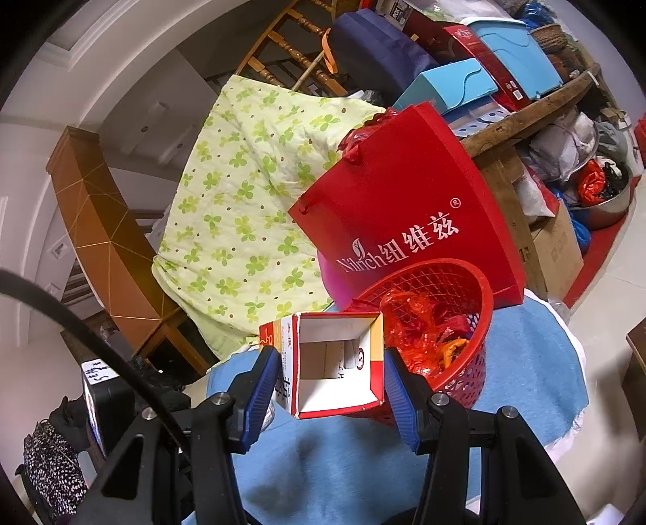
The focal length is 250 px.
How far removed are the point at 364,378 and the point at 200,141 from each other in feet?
5.12

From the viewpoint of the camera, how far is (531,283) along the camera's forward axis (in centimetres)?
51.2

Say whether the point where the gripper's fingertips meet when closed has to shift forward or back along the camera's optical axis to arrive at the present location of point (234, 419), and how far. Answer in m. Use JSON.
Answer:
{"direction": "back", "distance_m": 0.057}

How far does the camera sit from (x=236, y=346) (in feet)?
4.32

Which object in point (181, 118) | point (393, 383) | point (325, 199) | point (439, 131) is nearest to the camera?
point (393, 383)

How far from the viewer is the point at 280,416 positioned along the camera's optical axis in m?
0.50

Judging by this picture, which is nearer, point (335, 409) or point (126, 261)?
point (335, 409)

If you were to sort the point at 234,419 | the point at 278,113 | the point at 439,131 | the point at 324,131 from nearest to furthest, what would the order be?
the point at 234,419 < the point at 439,131 < the point at 324,131 < the point at 278,113

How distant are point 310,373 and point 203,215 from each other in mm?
1350

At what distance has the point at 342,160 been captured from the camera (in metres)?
0.30

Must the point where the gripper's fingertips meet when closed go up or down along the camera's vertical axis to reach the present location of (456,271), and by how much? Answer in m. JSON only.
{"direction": "up", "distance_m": 0.053}

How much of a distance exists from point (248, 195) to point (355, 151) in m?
1.04

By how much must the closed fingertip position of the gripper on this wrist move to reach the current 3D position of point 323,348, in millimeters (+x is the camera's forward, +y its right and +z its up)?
(9, -3, 0)

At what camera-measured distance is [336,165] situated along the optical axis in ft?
1.02

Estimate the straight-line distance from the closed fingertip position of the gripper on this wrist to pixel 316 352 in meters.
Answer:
0.01

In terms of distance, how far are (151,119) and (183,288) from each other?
7.709ft

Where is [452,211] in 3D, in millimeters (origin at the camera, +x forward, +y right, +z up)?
(283, 163, 96)

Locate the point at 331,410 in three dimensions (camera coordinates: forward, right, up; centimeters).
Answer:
(10.8, 0.2, -6.0)

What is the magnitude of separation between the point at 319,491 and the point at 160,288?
1.43 m

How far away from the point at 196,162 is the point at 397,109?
3.779 ft

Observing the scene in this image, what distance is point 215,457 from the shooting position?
5.2 centimetres

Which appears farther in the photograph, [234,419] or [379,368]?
[379,368]

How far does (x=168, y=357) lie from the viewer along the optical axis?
118.0cm

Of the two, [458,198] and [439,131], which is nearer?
[439,131]

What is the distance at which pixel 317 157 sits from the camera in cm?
75.2

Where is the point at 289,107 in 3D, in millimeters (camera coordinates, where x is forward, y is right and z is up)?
(861, -163, 761)

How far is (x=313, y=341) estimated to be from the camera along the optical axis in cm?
12.8
